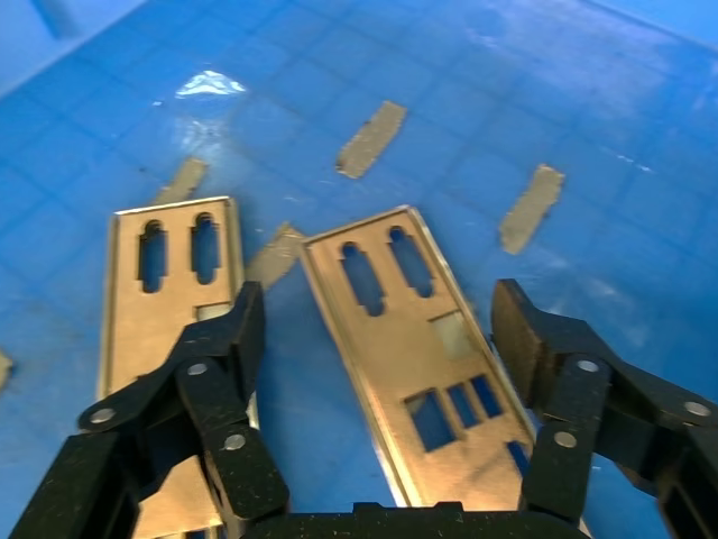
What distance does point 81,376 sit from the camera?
0.162 meters

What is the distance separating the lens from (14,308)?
172 mm

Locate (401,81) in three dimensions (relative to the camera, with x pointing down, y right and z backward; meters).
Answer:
(-0.090, 0.020, -0.236)

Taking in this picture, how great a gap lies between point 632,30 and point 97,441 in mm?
294

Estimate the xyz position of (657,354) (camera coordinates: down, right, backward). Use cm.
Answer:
(2.9, 10.4, -17.1)

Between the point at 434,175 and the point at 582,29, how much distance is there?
0.126 meters

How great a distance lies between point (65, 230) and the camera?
7.46 inches

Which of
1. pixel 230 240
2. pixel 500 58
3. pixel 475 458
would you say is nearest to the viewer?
pixel 475 458

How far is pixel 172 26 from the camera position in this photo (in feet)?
0.836

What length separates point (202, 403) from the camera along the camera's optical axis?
0.100 m

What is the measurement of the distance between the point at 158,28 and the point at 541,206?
213 mm

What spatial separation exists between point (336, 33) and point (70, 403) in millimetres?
209

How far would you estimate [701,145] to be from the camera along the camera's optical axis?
218 mm

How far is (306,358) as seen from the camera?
0.561 feet

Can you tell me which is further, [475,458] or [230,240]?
[230,240]

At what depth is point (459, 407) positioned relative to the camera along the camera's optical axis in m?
0.161

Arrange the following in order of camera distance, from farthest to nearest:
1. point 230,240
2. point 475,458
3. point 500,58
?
point 500,58
point 230,240
point 475,458

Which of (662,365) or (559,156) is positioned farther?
(559,156)

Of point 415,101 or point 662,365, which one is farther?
point 415,101

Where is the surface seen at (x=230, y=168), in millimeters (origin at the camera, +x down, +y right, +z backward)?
(-43, -55, -209)

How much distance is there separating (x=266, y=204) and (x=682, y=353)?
6.43 inches

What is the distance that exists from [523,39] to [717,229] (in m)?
0.129

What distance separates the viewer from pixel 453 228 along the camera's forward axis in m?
0.196
